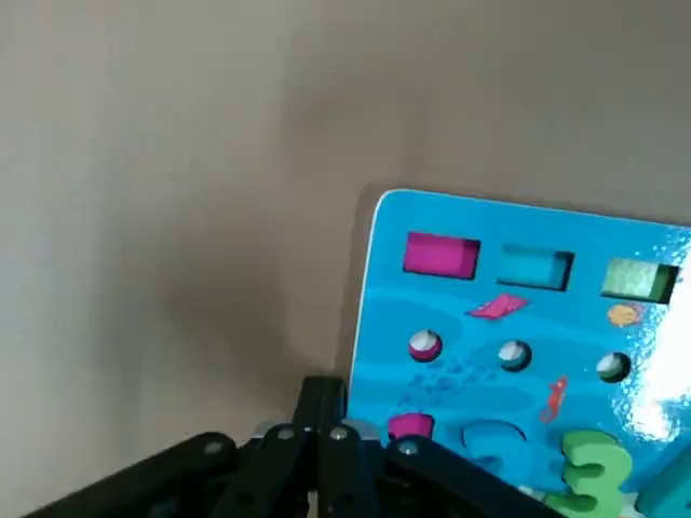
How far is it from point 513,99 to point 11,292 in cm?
18.3

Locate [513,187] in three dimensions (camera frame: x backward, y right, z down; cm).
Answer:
(-14.1, 5.6, -2.6)

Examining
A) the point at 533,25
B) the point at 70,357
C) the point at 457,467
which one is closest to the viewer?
the point at 457,467

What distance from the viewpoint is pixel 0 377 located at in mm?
152

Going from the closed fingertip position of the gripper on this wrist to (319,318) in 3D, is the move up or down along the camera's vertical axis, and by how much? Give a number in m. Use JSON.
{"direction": "up", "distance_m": 0.031}

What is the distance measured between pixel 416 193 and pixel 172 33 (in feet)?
0.300

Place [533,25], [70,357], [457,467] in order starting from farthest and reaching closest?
[70,357]
[533,25]
[457,467]

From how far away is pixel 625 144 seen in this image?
0.453ft

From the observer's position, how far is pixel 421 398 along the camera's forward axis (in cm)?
15.0

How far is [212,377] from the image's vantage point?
0.503ft

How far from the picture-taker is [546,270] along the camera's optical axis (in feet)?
0.471

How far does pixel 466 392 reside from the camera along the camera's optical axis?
15.0 cm

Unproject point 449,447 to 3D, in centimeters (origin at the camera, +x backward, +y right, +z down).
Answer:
(-15.5, 3.8, 6.8)

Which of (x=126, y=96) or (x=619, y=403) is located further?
(x=619, y=403)

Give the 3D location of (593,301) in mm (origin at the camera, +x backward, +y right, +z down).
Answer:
(-145, 86, 13)

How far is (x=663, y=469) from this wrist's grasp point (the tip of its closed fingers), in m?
0.134

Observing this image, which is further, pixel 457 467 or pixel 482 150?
pixel 482 150

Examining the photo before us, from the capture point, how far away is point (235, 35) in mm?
130

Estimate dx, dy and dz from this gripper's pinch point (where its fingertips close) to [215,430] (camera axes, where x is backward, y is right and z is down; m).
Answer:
(-0.002, -0.042, 0.012)

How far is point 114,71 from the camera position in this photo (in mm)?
132

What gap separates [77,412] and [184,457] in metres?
0.085

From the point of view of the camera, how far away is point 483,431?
0.151 m

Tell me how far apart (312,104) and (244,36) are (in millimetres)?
29

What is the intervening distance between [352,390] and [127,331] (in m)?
0.083

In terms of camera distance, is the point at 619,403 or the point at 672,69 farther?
the point at 619,403

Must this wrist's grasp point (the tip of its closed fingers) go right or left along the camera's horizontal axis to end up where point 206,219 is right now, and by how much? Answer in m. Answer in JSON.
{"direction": "left", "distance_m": 0.039}

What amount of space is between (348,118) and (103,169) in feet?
0.272
